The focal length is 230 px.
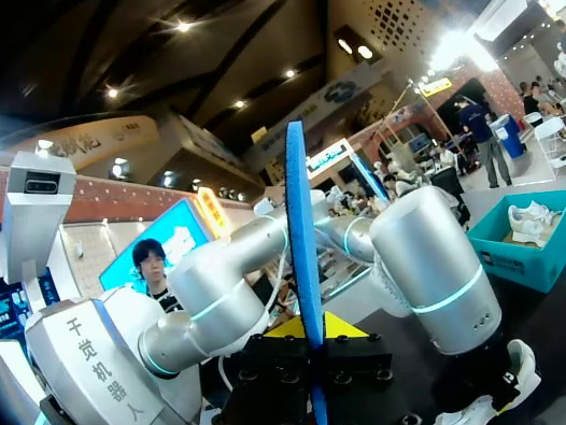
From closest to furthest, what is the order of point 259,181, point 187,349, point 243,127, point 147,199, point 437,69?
1. point 187,349
2. point 147,199
3. point 437,69
4. point 243,127
5. point 259,181

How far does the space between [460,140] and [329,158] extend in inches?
151.82

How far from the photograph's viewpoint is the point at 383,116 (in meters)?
5.925

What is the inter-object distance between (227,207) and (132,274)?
4828 mm

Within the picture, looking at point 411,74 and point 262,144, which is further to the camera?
point 262,144

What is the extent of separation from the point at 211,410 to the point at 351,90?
7211 millimetres

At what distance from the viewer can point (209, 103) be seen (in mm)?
5041

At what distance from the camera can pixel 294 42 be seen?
180.86 inches

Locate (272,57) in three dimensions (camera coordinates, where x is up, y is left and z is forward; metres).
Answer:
(3.920, 0.411, 4.772)

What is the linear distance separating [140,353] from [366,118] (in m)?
7.297

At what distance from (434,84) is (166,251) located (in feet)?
22.459

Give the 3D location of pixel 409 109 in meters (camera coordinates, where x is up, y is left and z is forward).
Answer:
(3.114, -3.520, 5.348)

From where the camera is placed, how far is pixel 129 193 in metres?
3.161

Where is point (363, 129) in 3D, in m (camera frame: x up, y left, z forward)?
(2.577, -2.355, 6.281)

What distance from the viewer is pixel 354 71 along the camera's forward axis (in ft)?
18.367

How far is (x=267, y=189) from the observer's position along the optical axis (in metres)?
7.106

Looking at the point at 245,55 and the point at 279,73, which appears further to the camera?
the point at 279,73

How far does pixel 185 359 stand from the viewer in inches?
13.05

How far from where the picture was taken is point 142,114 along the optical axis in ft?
12.595

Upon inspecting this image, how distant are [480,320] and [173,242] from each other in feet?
5.181

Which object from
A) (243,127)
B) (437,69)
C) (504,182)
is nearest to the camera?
(504,182)

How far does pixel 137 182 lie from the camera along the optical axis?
3.445 m

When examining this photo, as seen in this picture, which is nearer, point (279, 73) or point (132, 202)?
point (132, 202)
